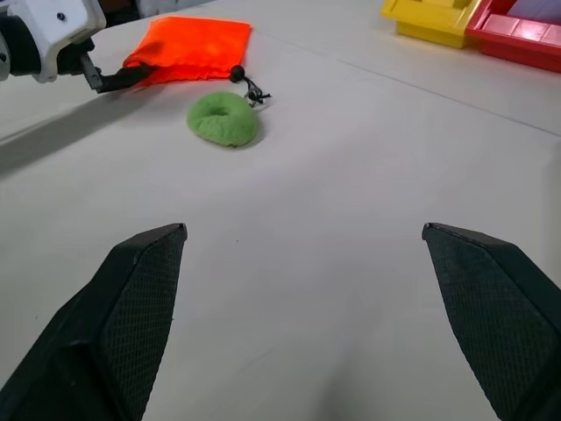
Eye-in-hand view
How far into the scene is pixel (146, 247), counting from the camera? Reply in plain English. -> The camera is 0.075 m from pixel (146, 247).
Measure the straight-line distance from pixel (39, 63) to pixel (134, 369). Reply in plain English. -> Roughly 0.316 m in a straight line.
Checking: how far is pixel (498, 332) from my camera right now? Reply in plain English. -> I'd say 0.068 m.
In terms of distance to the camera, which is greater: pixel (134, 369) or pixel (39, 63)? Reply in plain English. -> Pixel (39, 63) is deeper.
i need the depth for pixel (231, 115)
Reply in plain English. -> It's 0.296 m away.
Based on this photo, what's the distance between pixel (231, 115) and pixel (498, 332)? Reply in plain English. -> I get 0.264 m.
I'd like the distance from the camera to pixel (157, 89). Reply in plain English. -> Depth: 0.390 m.
